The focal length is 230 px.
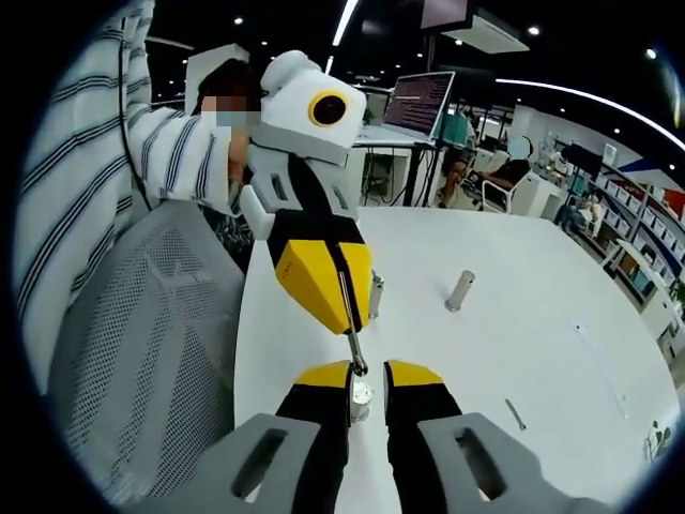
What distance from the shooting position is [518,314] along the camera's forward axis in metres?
0.31

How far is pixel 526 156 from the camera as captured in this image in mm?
1580

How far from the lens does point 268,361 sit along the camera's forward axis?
8.86 inches

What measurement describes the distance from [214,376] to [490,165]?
3756 millimetres

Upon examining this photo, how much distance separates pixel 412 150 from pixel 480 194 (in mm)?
1462

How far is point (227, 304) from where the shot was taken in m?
0.28

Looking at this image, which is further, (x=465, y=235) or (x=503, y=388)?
(x=465, y=235)

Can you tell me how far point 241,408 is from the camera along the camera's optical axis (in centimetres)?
17.3

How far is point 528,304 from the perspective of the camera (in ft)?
1.09

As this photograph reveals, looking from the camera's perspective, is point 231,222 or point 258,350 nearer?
point 258,350

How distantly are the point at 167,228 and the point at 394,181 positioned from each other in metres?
2.24

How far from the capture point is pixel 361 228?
0.47m

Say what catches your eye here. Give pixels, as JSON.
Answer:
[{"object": "mesh chair", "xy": [150, 344]}, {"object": "thin cotter pin", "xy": [350, 341]}]

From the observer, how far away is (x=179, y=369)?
6.32 inches

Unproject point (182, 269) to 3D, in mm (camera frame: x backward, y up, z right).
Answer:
(-215, -9, -211)

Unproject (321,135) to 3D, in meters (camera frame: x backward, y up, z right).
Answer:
(-0.141, 0.089, -0.025)

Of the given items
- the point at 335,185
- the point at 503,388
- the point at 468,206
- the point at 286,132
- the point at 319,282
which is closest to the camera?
the point at 319,282

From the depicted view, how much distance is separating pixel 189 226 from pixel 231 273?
99 millimetres
